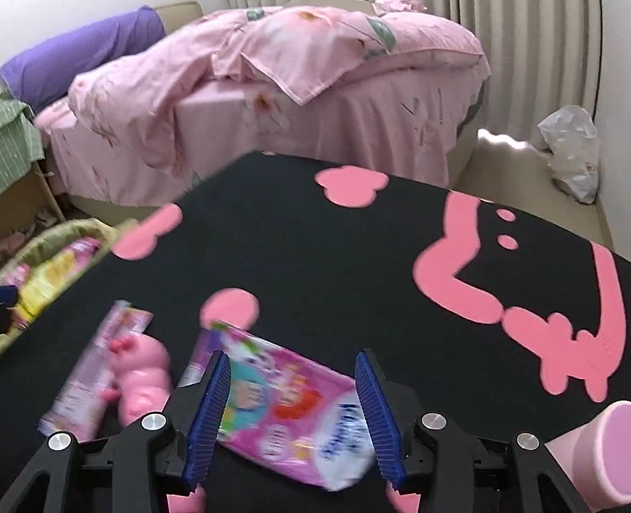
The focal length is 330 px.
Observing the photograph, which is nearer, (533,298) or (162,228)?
(533,298)

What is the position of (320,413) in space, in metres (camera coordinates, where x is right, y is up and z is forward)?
(0.003, -0.077, 0.151)

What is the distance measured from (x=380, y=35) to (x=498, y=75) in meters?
1.71

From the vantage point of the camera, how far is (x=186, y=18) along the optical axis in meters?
1.88

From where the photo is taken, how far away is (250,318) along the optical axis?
0.22 m

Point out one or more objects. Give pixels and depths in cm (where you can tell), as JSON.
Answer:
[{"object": "pink quilt", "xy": [291, 78], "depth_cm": 36.0}, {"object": "pink cup", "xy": [611, 447]}, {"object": "pink pig toy", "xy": [142, 383], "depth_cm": 15.5}, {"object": "long pale-pink wrapper", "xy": [99, 361], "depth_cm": 17.4}, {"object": "white plastic bag", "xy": [568, 152]}, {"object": "colourful pink packet", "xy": [291, 409], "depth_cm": 15.3}]

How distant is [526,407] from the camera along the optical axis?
157 millimetres

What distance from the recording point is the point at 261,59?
0.40 meters

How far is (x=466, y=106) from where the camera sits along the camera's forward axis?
878mm

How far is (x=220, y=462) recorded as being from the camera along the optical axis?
0.15 m

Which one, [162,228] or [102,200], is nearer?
[162,228]

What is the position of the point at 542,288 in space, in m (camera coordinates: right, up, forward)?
(0.188, -0.023, 0.225)

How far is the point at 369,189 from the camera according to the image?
1.099 ft

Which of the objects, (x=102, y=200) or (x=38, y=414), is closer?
(x=38, y=414)

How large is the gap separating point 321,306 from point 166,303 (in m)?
0.12

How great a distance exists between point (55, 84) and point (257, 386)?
6.948 feet

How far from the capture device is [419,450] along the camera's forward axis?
68 mm

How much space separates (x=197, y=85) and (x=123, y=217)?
2.376ft
